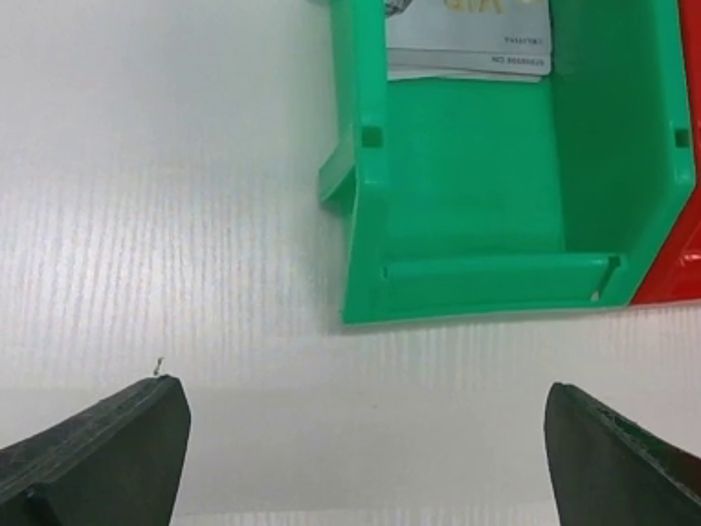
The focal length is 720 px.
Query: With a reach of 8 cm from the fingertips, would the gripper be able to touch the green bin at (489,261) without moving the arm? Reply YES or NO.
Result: NO
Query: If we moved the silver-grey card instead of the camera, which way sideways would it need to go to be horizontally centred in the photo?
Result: left
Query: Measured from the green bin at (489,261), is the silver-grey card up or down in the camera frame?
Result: up
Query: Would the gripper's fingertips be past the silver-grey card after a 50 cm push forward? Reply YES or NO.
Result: YES
